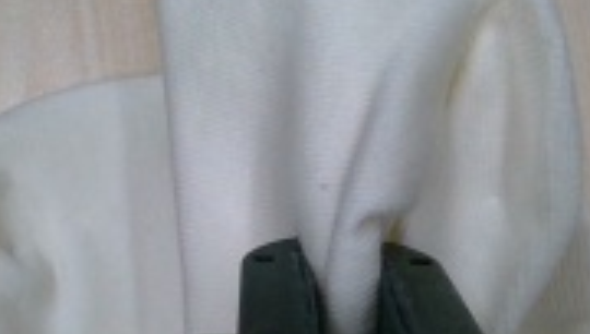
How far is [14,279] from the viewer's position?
15.8 cm

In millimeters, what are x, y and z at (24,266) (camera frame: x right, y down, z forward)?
(-62, 23, 158)

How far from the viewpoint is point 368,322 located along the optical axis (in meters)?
0.09

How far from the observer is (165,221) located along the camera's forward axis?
161mm

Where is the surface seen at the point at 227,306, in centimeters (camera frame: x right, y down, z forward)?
(-1.0, 2.1, 10.5)

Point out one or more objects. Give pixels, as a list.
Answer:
- sock (358,132)

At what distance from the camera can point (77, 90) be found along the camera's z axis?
6.63 inches

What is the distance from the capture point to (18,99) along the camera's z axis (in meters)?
0.17

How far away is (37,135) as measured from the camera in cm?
16.6

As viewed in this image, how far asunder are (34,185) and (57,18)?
0.135ft

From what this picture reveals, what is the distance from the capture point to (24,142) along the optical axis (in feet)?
0.54

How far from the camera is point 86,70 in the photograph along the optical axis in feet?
0.56
